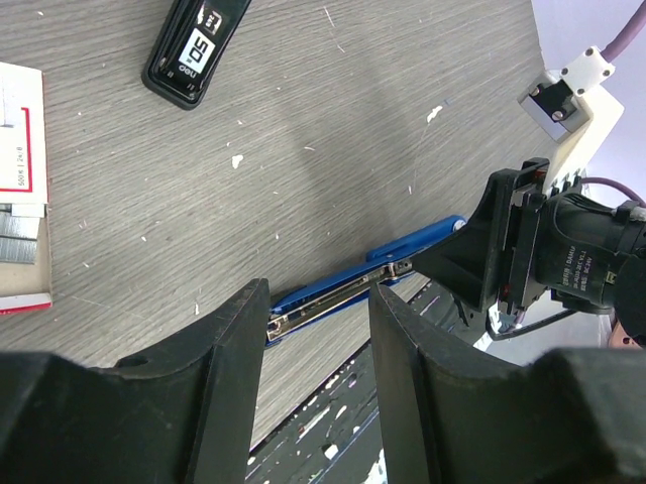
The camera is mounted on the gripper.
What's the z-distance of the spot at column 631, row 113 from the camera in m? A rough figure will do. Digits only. 0.56
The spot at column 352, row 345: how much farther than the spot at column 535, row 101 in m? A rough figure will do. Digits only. 0.12
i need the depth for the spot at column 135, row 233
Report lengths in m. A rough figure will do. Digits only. 0.24
